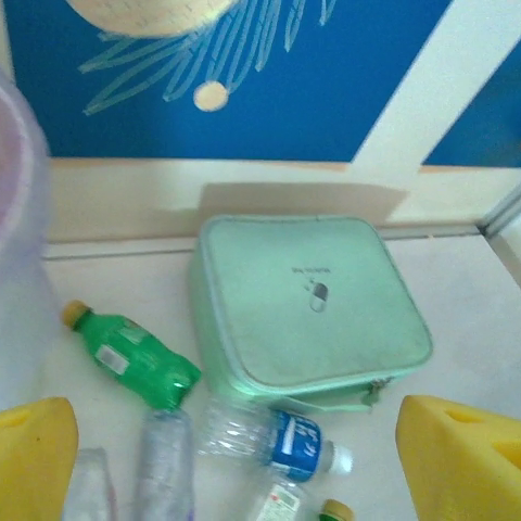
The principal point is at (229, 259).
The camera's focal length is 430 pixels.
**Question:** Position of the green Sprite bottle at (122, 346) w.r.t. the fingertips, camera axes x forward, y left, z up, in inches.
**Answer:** [13.2, 4.3, -2.1]

